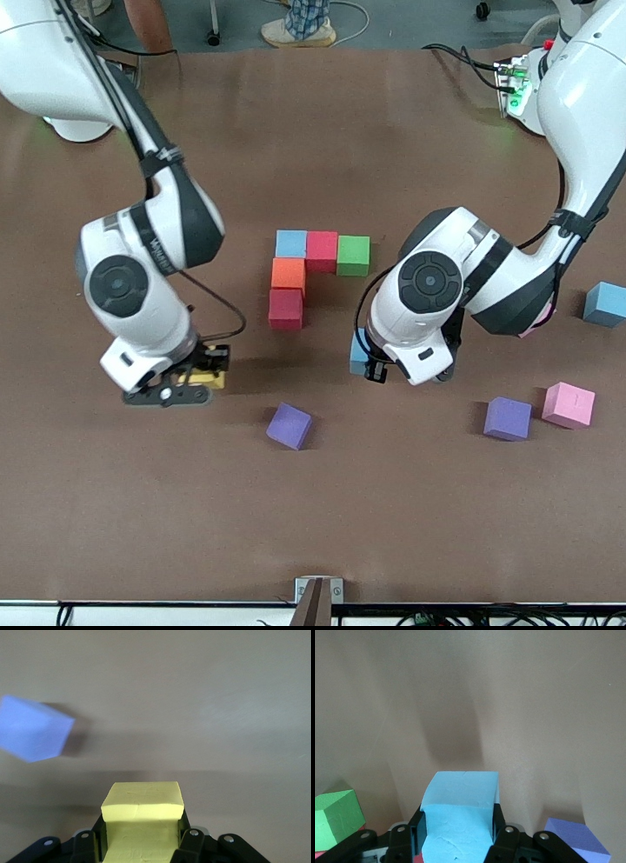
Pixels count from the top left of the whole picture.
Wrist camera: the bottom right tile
Q1. What's the camera's distance to the blue block at pixel (x=459, y=817) (cm)? Number only.
A1. 13.2

Q2. What's the camera's distance to pixel (x=360, y=696) (cm)? Number only.
A2. 26.1

Q3. What's the camera's distance to pixel (x=450, y=730) (cm)? Number only.
A3. 26.5

Q4. What's the camera's distance to pixel (x=410, y=813) (cm)? Number only.
A4. 30.3

Q5. What's the camera's distance to pixel (x=353, y=672) (cm)? Number only.
A5. 25.4

Q6. What's the camera's distance to pixel (x=497, y=834) (cm)? Number only.
A6. 11.2

Q7. Estimate how far from the lens pixel (x=454, y=813) is. Report lengths in cm. Number only.
A7. 13.2

